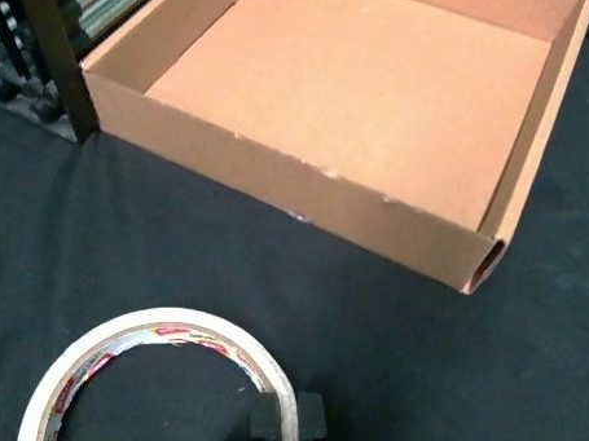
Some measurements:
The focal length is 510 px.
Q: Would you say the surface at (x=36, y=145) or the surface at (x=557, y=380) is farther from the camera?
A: surface at (x=36, y=145)
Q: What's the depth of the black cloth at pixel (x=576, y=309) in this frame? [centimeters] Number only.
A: 21.4
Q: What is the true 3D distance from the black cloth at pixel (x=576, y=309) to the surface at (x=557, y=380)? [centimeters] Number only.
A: 3.5
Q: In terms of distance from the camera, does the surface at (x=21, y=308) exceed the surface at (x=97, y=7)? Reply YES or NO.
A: NO.
